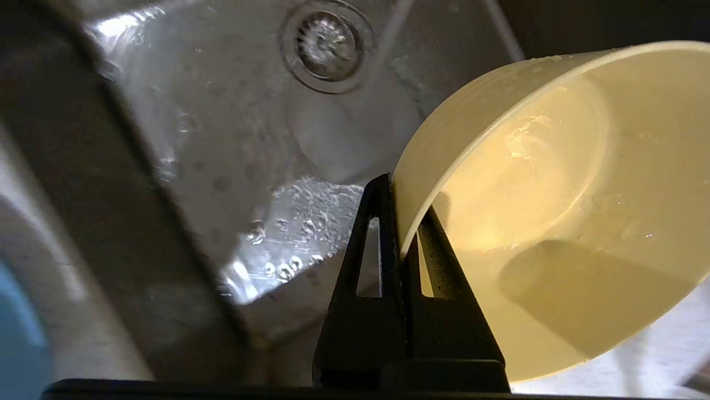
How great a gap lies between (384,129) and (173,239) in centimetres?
25.7

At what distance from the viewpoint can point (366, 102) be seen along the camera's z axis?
430mm

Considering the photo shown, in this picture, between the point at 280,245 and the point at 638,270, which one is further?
the point at 280,245

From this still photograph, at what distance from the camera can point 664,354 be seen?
262 mm

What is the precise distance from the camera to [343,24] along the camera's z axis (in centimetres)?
42.7

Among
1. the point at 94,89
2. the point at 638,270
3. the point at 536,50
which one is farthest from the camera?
the point at 536,50

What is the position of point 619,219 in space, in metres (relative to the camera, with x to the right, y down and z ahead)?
(0.110, 0.007, 0.152)

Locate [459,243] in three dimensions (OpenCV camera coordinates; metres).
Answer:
(0.048, 0.019, 0.172)

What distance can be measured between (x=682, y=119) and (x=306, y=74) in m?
0.358

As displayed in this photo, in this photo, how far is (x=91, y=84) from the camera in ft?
1.070

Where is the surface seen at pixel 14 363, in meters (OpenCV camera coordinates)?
(-0.146, 0.069, 0.152)

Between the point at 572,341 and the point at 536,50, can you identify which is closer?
the point at 572,341

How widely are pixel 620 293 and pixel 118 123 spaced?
1.329 ft

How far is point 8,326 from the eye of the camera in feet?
0.494

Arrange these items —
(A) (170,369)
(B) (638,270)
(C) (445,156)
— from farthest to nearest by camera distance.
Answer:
1. (A) (170,369)
2. (B) (638,270)
3. (C) (445,156)

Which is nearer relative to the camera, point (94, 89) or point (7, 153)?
point (7, 153)

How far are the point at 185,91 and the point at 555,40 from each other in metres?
0.424

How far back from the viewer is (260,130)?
0.397 m

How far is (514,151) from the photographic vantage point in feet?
0.522

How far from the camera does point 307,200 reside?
0.406 m

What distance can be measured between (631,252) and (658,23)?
318mm

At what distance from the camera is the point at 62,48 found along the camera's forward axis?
0.300 metres

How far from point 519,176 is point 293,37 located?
1.111 feet
